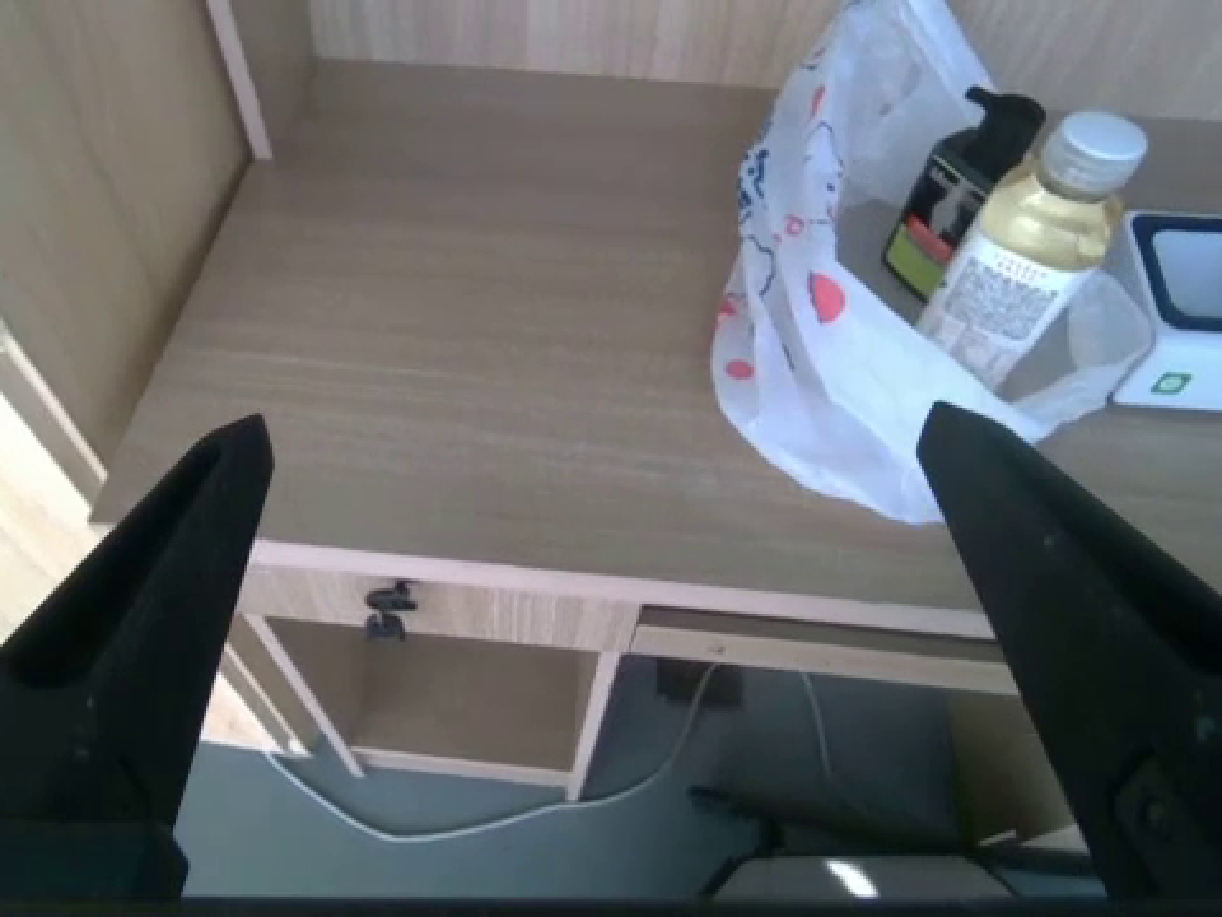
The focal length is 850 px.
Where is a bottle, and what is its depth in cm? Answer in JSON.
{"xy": [1032, 250], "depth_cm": 41.3}
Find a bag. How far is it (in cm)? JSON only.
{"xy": [833, 378], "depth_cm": 44.8}
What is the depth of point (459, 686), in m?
1.016
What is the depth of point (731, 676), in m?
1.145
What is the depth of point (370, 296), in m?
0.560
